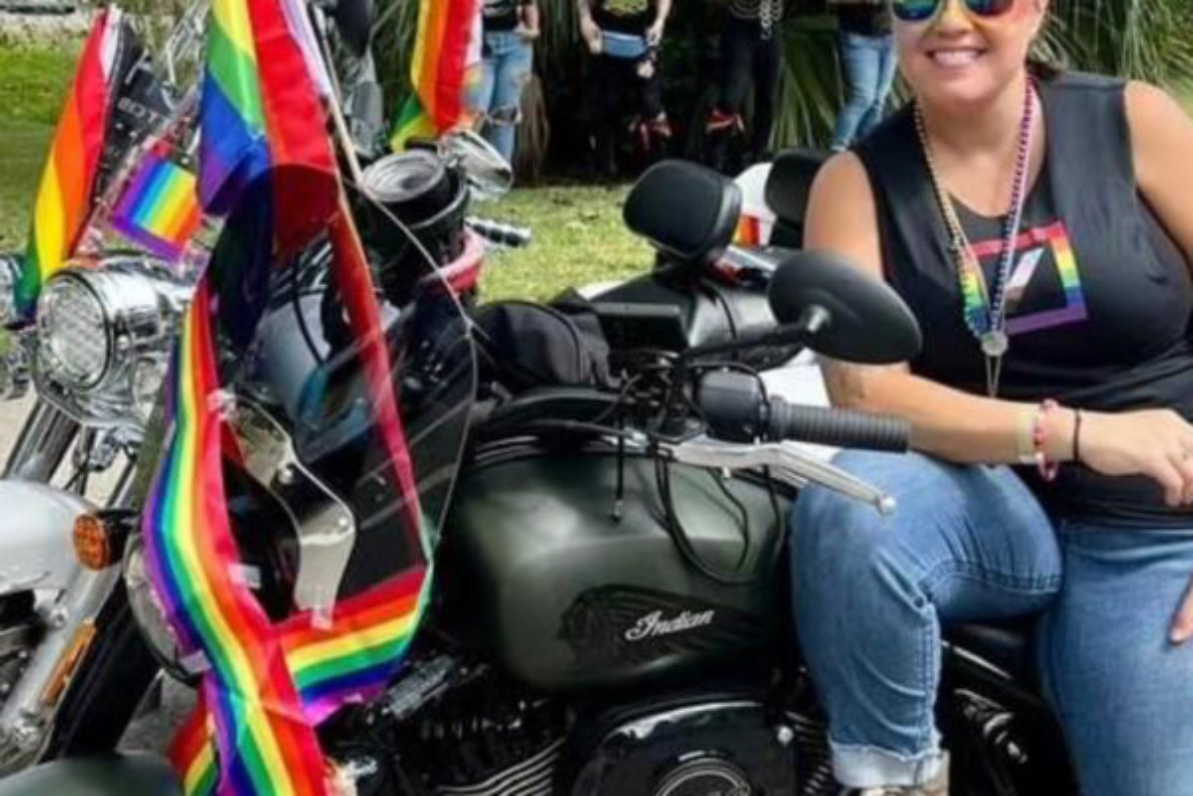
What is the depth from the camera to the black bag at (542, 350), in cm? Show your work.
Edges: (478, 344), (607, 344)
True span across the line of sight ≈ 16.3 cm
Span in pixels = 607 - 478 = 129 px
Focal length ≈ 1850 px
Distance from the camera = focal length · true span / span in pixels = 1850 · 16.3 / 129 = 233.8 cm
